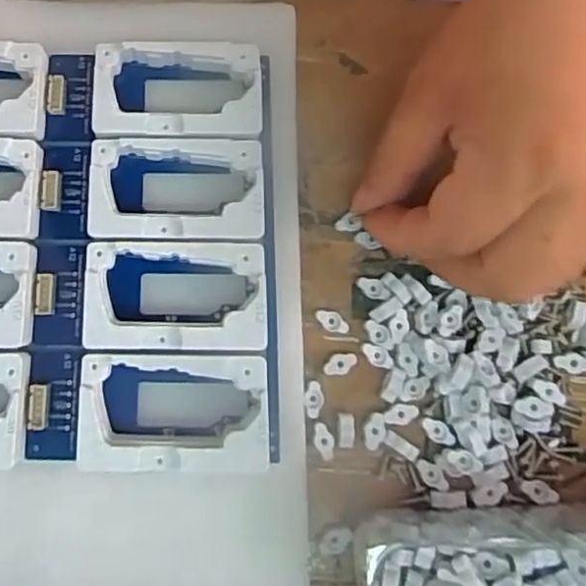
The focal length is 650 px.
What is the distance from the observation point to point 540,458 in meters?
0.294

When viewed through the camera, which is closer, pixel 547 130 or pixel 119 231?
pixel 547 130

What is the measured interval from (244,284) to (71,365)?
0.075 metres

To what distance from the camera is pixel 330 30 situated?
0.951 feet

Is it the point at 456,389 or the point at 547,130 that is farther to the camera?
the point at 456,389

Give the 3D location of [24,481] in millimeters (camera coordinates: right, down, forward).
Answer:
(-103, 69, 253)

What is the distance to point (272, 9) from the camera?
0.273 metres

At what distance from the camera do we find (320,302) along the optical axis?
0.939 ft

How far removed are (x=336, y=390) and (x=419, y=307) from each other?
48 millimetres

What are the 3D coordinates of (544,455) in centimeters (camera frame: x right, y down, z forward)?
(9.3, 5.7, 29.4)

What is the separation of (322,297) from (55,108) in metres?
0.137

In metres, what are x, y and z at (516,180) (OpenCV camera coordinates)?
(0.068, -0.037, 0.214)

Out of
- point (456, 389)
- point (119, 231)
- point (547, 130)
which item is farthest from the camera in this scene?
point (456, 389)

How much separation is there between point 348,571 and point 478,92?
0.606 ft

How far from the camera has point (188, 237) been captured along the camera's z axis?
0.816ft

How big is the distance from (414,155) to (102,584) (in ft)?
0.639

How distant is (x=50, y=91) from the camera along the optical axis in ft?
0.813

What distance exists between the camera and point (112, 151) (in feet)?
0.807

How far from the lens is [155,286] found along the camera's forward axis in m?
0.262

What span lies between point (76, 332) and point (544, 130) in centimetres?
18.2

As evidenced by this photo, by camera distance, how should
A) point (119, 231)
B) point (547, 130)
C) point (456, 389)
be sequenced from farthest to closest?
point (456, 389)
point (119, 231)
point (547, 130)

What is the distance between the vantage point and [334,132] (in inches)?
11.25

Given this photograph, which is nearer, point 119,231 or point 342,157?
point 119,231
